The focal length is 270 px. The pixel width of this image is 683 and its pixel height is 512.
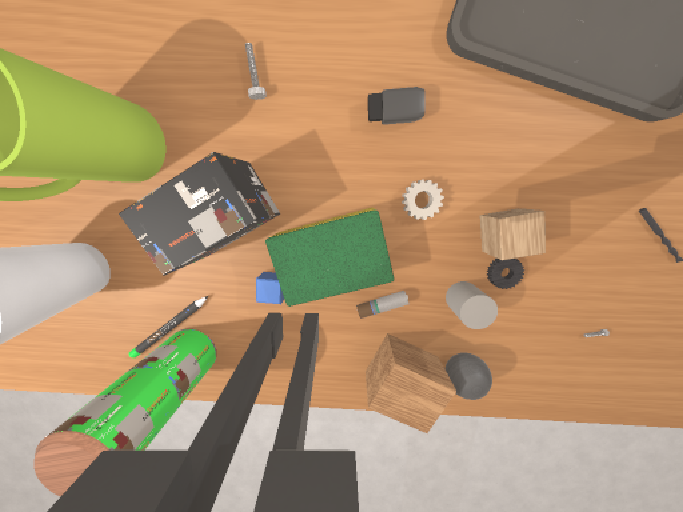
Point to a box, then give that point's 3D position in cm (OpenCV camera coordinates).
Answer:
(199, 211), at (-10.1, -3.2, 19.0)

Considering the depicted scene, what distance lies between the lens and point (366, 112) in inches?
9.18

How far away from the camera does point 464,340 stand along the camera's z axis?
0.920 ft

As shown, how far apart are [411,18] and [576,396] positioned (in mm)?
408

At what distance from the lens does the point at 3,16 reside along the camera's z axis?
0.739 ft

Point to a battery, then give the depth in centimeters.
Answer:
(382, 304), 26.0 centimeters

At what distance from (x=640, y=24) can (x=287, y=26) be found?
0.280 meters

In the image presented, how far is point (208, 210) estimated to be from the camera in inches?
7.45

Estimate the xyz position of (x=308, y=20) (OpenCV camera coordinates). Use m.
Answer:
(-0.027, -0.193, 0.219)

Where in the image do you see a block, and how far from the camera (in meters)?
[407, 384], 0.236 meters

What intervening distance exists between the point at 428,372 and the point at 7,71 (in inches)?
13.30

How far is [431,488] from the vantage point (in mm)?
1118

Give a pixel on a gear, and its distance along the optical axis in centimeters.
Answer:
(431, 202), 24.0 centimeters

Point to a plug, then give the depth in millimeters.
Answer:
(396,106), 216 millimeters

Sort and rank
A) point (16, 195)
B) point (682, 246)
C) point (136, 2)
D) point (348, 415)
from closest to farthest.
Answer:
point (16, 195) < point (136, 2) < point (682, 246) < point (348, 415)

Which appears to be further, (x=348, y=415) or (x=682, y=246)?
(x=348, y=415)

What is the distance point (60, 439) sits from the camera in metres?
0.159

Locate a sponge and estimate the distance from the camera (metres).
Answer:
[331,258], 0.224 metres

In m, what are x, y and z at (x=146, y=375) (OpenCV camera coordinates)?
(-0.156, 0.095, 0.213)

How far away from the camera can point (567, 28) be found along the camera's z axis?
0.212 m

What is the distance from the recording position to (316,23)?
8.62 inches

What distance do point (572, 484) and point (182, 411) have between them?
1.615m

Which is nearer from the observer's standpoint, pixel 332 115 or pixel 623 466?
pixel 332 115
